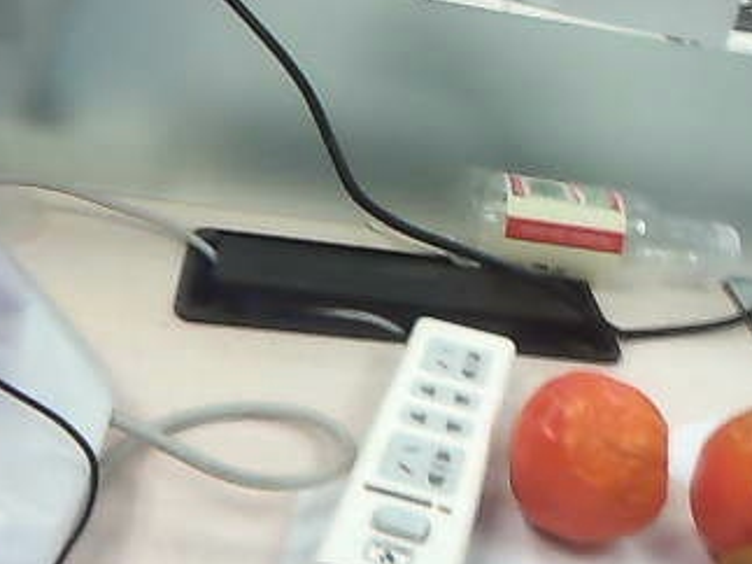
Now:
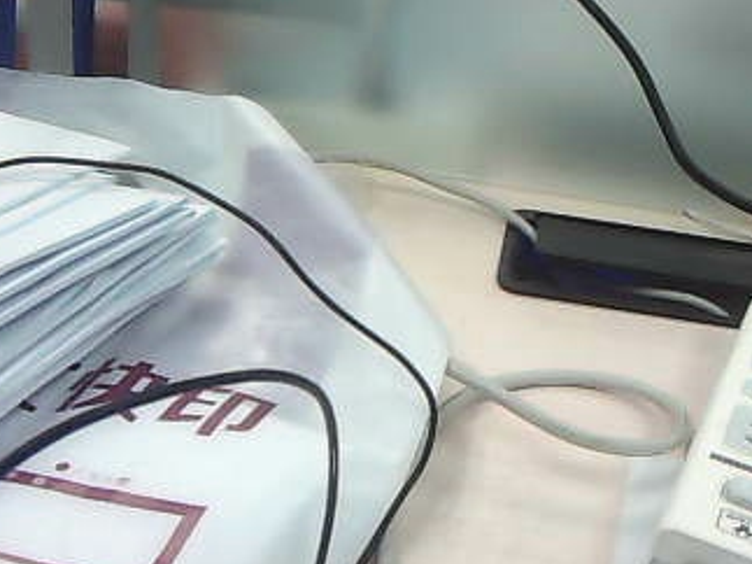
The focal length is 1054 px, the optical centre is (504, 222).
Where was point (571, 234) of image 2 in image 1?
[252, 254]
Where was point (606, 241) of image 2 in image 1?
[286, 260]
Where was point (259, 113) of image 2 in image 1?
out of view
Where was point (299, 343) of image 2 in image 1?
out of view
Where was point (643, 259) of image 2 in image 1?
[321, 278]
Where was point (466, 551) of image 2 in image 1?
out of view
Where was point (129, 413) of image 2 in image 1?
out of view
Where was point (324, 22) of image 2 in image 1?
out of view
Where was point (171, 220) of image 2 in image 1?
out of view
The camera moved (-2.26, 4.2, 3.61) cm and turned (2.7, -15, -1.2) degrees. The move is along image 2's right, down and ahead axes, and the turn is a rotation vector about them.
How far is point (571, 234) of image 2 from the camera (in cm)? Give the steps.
Match in image 1: (252, 254)
Lens distortion: small
Corrected for the turn = (252, 254) rotated by (-2.7, 15, 1.2) degrees = (531, 300)
Shift in y = 300 - 234 = 66 px
Pixels from centre = 300 - 222 = 78 px
Depth = (focal length * move down - pixels from centre * move ahead) / shift = (1054 * 4.2 - 78 * 3.61) / 66 = (4426.8 - 281.58) / 66 = 4145.22 / 66 = 62.8 cm
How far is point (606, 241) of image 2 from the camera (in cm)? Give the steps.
Match in image 1: (286, 260)
Lens distortion: small
Corrected for the turn = (286, 260) rotated by (-2.7, 15, 1.2) degrees = (564, 307)
Shift in y = 307 - 241 = 66 px
Pixels from centre = 307 - 222 = 85 px
Depth = (focal length * move down - pixels from centre * move ahead) / shift = (1054 * 4.2 - 85 * 3.61) / 66 = (4426.8 - 306.85) / 66 = 4119.95 / 66 = 62.4 cm
